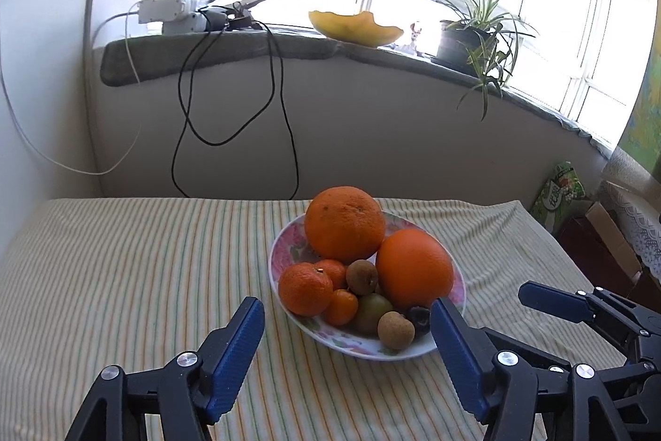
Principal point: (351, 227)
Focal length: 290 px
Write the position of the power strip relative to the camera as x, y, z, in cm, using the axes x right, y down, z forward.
[-30.6, -36.3, 31.0]
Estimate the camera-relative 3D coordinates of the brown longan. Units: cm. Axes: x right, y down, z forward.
[3.3, 7.1, 18.7]
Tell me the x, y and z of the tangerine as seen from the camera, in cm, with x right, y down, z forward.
[-2.7, 4.1, 18.0]
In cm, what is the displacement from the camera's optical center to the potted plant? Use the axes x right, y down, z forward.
[24.8, -36.5, 42.8]
